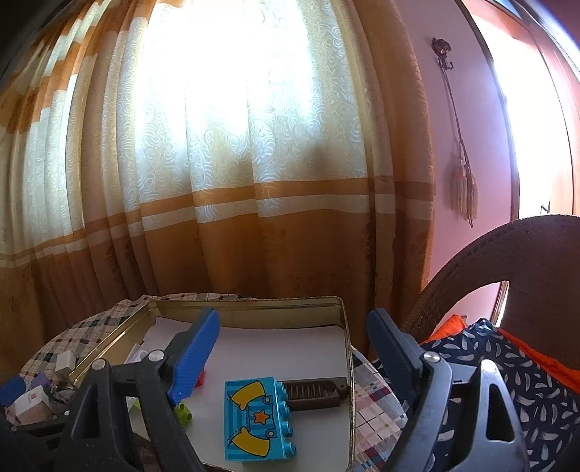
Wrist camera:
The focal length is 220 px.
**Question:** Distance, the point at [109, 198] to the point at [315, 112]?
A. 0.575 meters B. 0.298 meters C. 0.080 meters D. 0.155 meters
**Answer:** A. 0.575 meters

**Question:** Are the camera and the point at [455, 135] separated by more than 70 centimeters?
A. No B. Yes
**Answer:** A. No

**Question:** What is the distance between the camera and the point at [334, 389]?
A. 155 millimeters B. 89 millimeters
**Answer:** A. 155 millimeters

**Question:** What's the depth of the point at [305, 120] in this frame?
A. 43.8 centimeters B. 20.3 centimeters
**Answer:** A. 43.8 centimeters

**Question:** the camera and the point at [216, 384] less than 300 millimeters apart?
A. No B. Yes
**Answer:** B. Yes

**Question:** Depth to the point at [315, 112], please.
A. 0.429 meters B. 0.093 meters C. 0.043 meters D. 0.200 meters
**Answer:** A. 0.429 meters

